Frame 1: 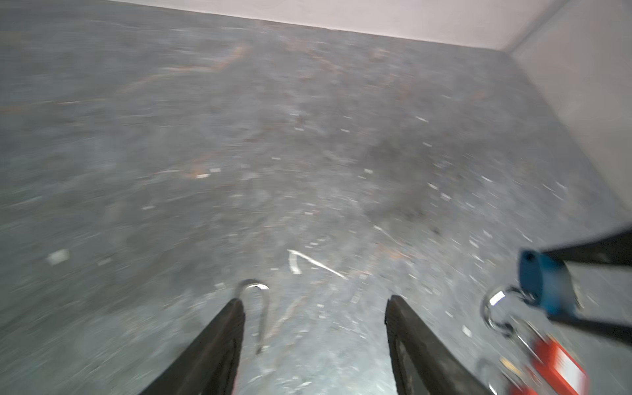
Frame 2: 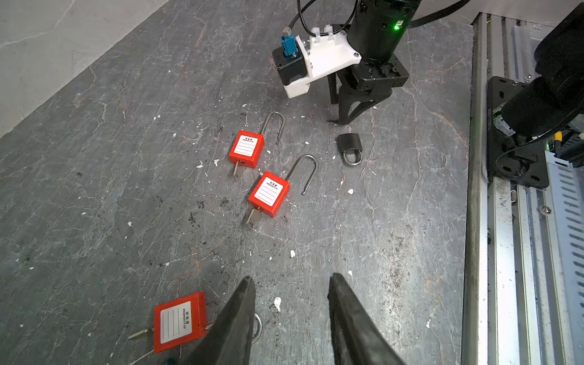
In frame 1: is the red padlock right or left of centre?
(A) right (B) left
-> (A)
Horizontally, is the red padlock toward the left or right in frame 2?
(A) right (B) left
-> (B)
